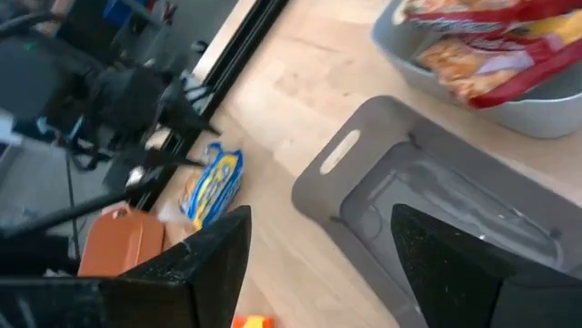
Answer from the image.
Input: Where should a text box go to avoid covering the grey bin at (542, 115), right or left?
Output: Left
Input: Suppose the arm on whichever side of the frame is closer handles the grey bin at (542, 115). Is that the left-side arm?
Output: No
